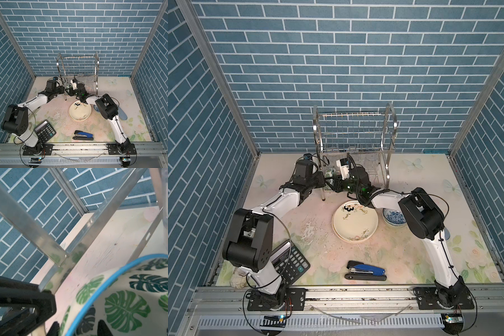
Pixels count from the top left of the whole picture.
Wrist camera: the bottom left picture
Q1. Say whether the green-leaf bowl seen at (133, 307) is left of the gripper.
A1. no

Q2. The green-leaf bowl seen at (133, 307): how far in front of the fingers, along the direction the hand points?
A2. 19 millimeters

